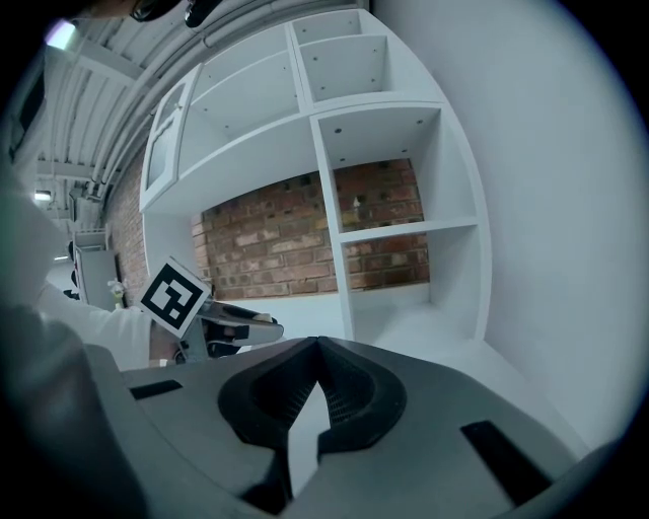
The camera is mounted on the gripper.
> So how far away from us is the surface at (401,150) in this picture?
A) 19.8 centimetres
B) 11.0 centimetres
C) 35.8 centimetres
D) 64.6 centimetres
C
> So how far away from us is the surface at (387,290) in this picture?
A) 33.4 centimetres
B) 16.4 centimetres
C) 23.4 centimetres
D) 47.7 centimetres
D
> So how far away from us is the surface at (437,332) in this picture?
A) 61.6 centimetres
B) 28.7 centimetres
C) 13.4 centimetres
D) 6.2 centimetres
B
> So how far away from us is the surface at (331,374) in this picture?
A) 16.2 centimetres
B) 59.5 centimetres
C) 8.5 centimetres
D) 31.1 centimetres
C
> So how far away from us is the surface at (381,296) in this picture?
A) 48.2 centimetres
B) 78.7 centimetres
A
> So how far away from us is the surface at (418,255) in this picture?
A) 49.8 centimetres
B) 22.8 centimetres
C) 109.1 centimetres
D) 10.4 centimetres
A
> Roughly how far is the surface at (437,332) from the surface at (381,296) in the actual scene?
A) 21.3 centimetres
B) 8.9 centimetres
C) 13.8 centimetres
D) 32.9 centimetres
A
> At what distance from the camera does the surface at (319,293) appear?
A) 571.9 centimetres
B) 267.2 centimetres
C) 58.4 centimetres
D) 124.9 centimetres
C
